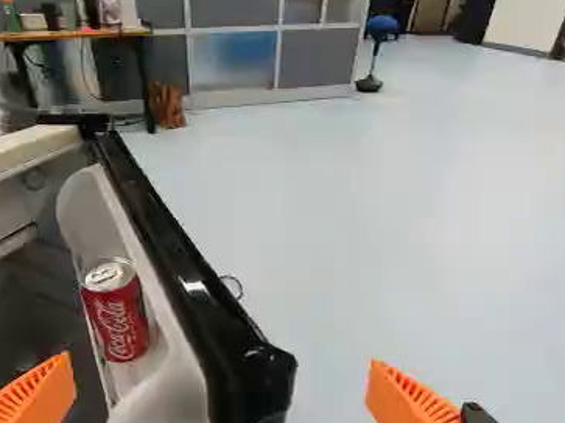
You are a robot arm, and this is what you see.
> For pixel (x=439, y=101) and pixel (x=547, y=206), whose distance to the camera is larger?
Pixel (x=439, y=101)
> Which object lies further away from the lens, pixel (x=407, y=255) or pixel (x=128, y=69)?
Pixel (x=128, y=69)
> How far away does pixel (x=410, y=372) sit from the point where this was shot? (Unit: metres)
1.18 m
> Of pixel (x=280, y=59) and pixel (x=27, y=285), which has the smaller depth?
Pixel (x=27, y=285)
